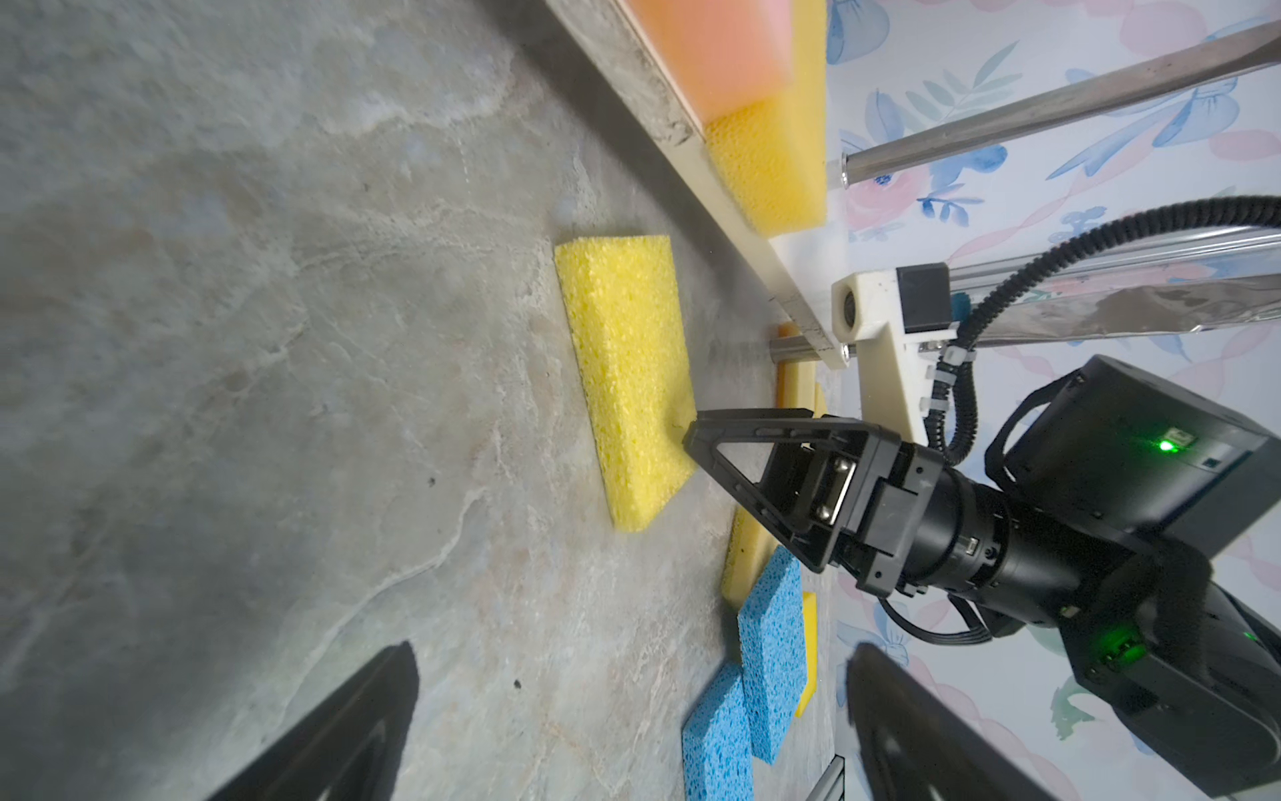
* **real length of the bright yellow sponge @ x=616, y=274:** 11.9 cm
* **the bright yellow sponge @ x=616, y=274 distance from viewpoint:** 19.3 cm
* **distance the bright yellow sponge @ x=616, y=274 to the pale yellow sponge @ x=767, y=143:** 7.3 cm
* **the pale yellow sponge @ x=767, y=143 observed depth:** 15.2 cm
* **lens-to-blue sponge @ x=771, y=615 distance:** 29.3 cm
